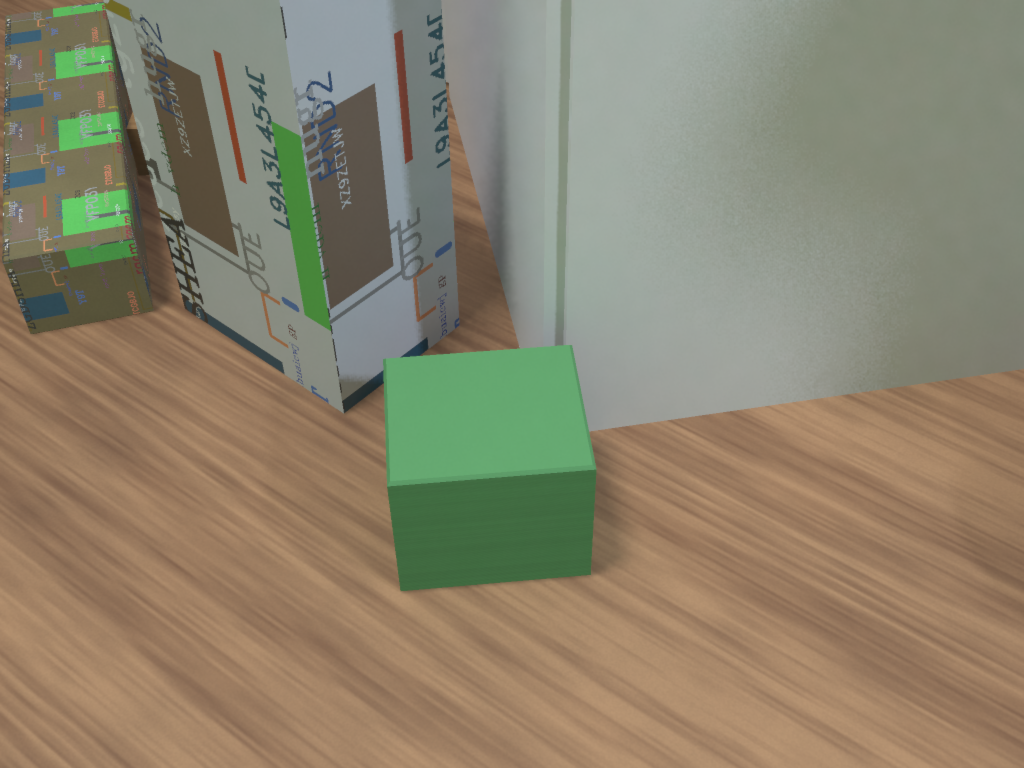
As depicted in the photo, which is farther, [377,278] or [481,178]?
[481,178]

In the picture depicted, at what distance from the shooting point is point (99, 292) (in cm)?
45.5

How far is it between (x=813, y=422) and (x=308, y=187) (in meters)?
0.190

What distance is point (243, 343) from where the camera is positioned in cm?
45.0

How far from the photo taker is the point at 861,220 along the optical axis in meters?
0.376

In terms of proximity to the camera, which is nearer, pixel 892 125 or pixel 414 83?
pixel 892 125

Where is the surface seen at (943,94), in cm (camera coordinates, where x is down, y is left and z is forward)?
(-8.3, -12.4, 34.8)

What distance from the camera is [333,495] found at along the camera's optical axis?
15.79 inches

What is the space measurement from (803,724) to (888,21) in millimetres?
194

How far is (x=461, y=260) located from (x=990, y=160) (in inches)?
8.08

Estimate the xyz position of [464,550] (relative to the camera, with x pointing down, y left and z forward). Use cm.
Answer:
(4.9, 1.4, 36.1)

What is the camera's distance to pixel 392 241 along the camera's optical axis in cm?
40.3

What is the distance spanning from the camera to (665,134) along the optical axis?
1.116ft

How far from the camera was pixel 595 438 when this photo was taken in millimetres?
418

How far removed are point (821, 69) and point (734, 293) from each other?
0.080 meters

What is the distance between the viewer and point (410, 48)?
366mm

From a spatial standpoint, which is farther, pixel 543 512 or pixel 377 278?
pixel 377 278
